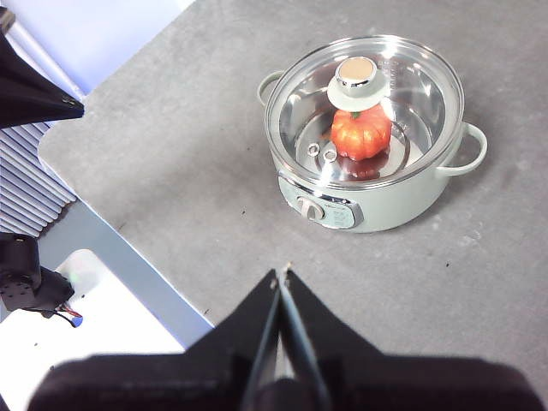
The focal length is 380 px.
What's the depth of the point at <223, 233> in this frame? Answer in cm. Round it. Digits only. 59
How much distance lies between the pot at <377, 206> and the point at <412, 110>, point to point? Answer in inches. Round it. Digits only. 6
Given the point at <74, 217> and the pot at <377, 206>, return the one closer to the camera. pot at <377, 206>
